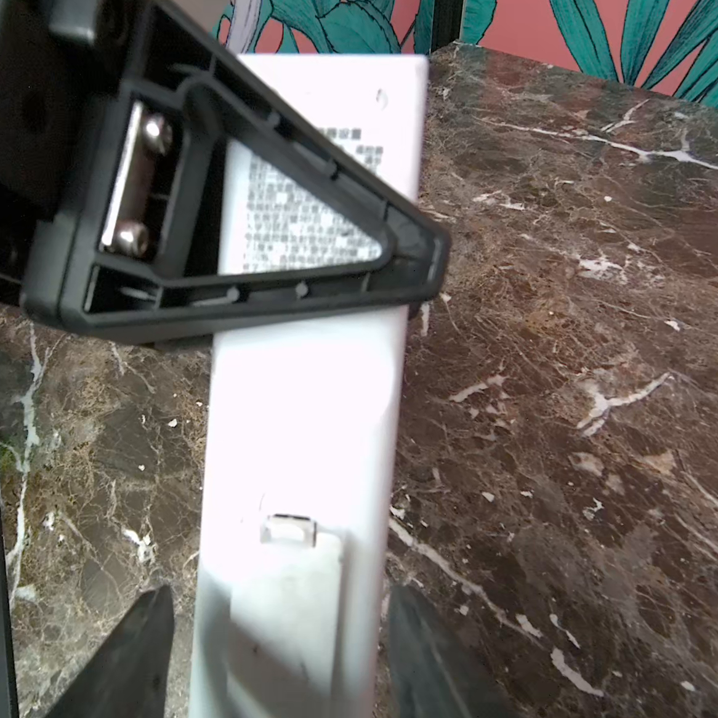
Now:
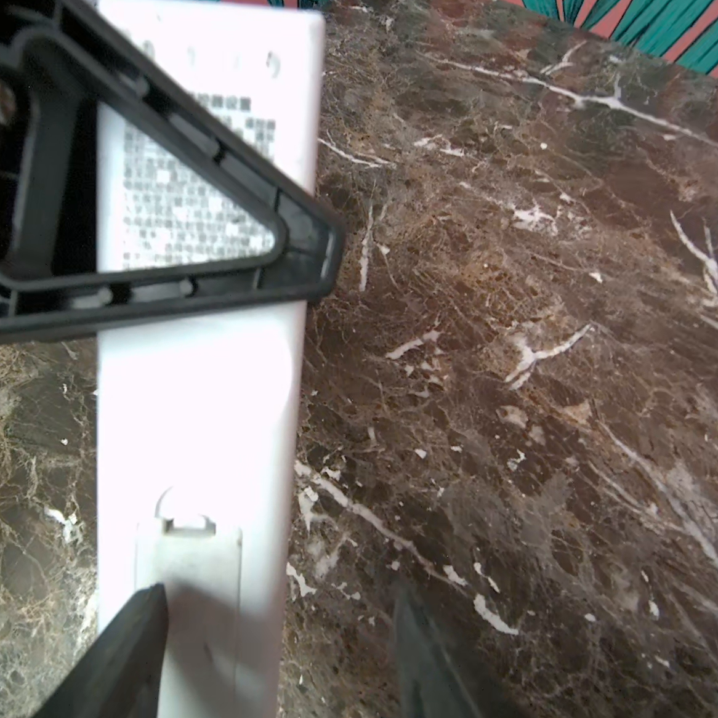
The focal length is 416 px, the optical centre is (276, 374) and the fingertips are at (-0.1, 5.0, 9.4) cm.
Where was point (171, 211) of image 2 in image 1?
[287, 227]
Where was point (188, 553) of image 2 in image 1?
[287, 565]
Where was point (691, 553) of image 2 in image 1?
out of view
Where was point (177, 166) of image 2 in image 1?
[294, 188]
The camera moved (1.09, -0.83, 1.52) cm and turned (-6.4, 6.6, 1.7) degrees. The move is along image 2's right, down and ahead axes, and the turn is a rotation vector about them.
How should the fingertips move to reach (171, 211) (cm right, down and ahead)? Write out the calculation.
Same point in image 1: (287, 227)
Lens distortion: small
With the camera's turn undone = (287, 227) rotated by (6.4, -6.6, -1.7) degrees = (233, 172)
Disparity in x = 233 − 171 = 62 px
Pixels from centre = 233 − 276 = -43 px
Depth = (focal length × move right − pixels from centre × move ahead) ÷ disparity = (416 × 1.09 − (-43) × 1.52) ÷ 62 = (453.44 − (-65.36)) ÷ 62 = 518.8 ÷ 62 = 8.4 cm
Right of the camera ≈ -2.1 cm
Down from the camera ≈ -3.1 cm
From the fingertips = (right, down, depth) − fingertips = (-2.1, -3.1, 8.4) − (-0.1, 5.0, 9.4) = (-2.0, -8.1, -1.0) cm
Is that point where the fingertips would close? no
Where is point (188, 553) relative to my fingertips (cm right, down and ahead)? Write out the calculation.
Same point in image 1: (287, 565)
Lens distortion: small
With the camera's turn undone = (287, 565) rotated by (6.4, -6.6, -1.7) degrees = (244, 512)
Disparity in x = 244 − 188 = 56 px
Pixels from centre = 244 − 276 = -32 px
Depth = (focal length × move right − pixels from centre × move ahead) ÷ disparity = (416 × 1.09 − (-32) × 1.52) ÷ 56 = (453.44 − (-48.64)) ÷ 56 = 502.08 ÷ 56 = 9.0 cm
Right of the camera ≈ -1.9 cm
Down from the camera ≈ 3.6 cm
From the fingertips = (right, down, depth) − fingertips = (-1.9, 3.6, 9.0) − (-0.1, 5.0, 9.4) = (-1.8, -1.4, -0.4) cm
Is that point where the fingertips would close? maybe
